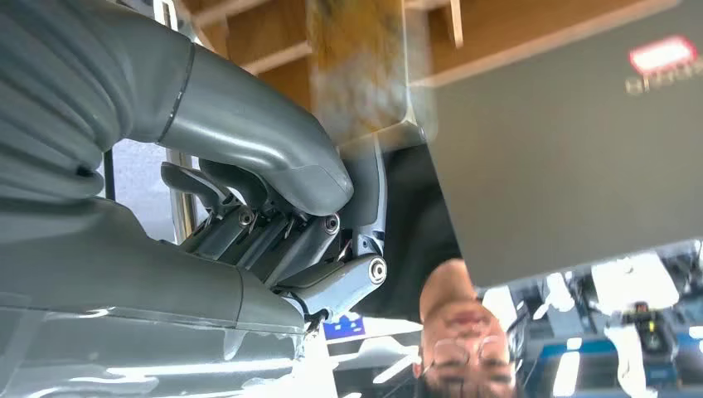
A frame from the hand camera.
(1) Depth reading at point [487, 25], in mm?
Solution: 182
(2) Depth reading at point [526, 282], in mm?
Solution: 222
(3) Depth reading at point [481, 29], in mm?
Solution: 182
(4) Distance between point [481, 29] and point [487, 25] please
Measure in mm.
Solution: 4
